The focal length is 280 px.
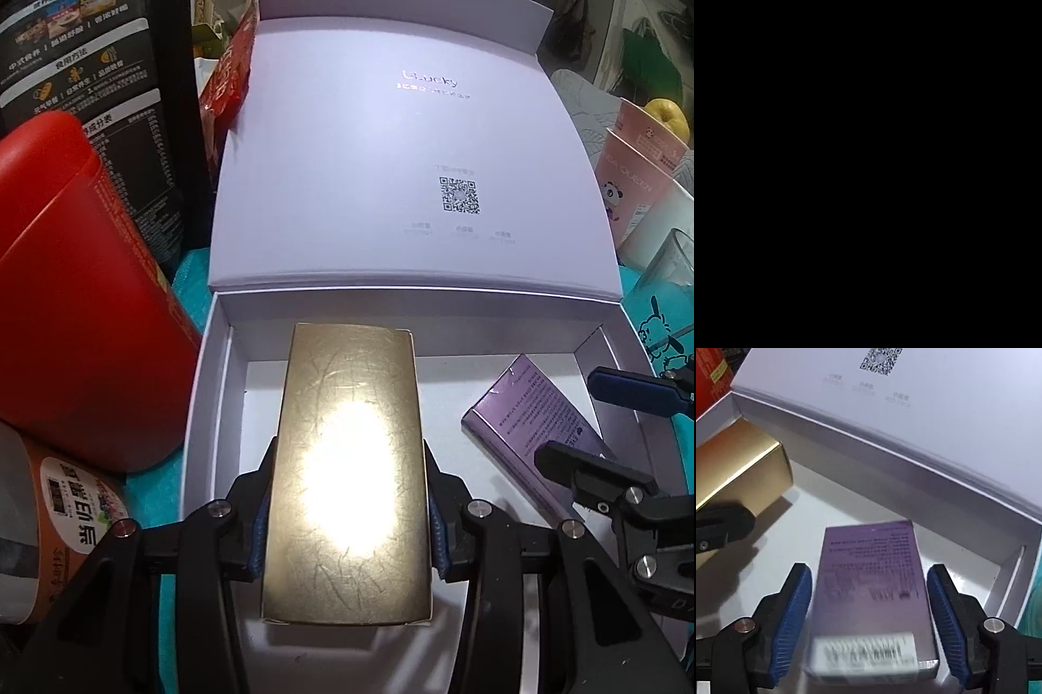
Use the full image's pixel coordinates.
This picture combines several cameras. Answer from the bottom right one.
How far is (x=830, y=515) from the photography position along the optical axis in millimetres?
182

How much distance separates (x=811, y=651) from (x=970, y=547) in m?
0.104

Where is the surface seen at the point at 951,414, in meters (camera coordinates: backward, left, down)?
(-0.121, -0.038, -0.049)

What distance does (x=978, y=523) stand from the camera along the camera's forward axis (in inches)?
5.31

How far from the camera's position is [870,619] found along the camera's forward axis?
0.108 metres

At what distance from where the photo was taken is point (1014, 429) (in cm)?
11.1

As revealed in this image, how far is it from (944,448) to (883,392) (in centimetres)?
4.3

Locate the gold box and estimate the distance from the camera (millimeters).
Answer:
(727, 466), 135 millimeters

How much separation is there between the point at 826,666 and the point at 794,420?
0.133 metres

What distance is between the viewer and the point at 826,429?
14.7 centimetres

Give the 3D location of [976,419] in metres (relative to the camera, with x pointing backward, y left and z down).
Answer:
(-0.117, -0.050, -0.046)

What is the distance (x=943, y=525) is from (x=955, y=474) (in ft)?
0.136

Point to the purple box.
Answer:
(870, 558)

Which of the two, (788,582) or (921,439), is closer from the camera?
(788,582)

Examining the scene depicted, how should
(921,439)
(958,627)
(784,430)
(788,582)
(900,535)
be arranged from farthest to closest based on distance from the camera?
(784,430) → (900,535) → (921,439) → (788,582) → (958,627)

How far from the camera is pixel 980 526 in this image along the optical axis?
13.5 cm

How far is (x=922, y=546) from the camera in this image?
0.543 ft

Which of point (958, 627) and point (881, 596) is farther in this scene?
point (881, 596)

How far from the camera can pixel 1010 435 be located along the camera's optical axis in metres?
0.112
